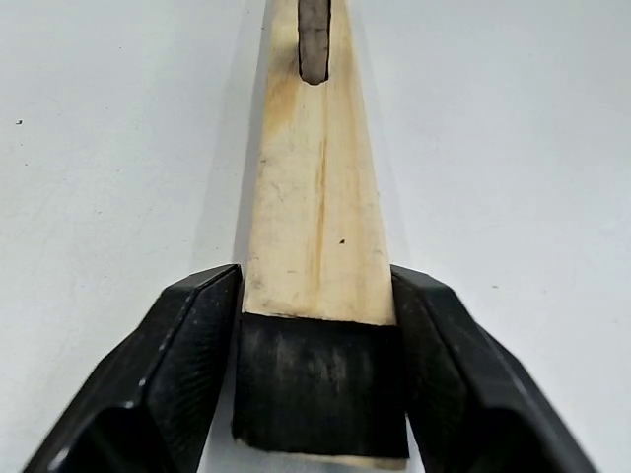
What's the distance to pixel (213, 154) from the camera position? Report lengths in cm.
12.1 centimeters.
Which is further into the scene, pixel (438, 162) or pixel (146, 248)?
Pixel (438, 162).
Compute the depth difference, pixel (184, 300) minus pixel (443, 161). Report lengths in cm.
-6.0 centimeters.
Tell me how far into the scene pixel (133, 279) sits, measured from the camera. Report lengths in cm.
9.4 centimeters.
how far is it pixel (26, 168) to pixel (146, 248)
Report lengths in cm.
6.1 centimeters.
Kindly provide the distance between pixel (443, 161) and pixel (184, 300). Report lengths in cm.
11.6 centimeters.
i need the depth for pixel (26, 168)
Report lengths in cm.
11.0 centimeters.
